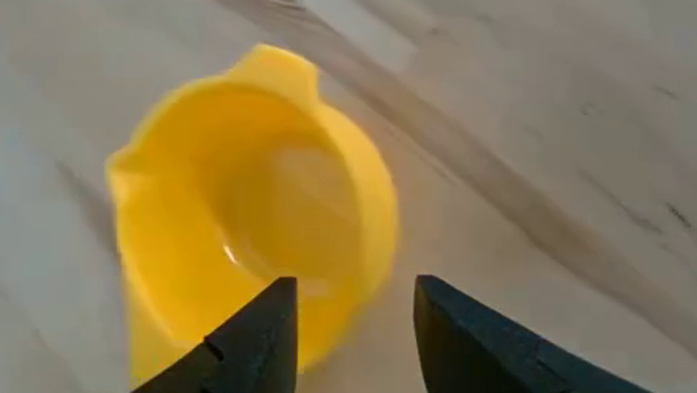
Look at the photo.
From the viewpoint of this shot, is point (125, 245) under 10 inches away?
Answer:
yes
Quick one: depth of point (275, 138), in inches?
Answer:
5.7
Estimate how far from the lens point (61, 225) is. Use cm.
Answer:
19.9
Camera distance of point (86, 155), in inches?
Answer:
7.4
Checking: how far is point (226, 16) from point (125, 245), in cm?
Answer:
7.8
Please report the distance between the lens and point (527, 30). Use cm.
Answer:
12.7
